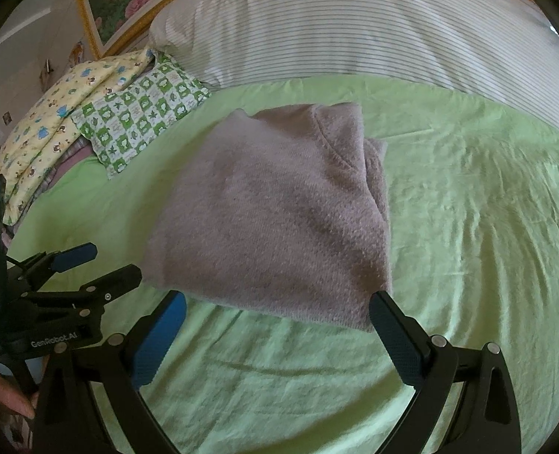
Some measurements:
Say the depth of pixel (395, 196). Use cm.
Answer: It's roughly 22.4 centimeters from the lens.
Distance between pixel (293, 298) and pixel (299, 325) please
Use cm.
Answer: I'd say 3.8 centimeters.
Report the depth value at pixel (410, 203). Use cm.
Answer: Somewhere near 21.5 centimeters.
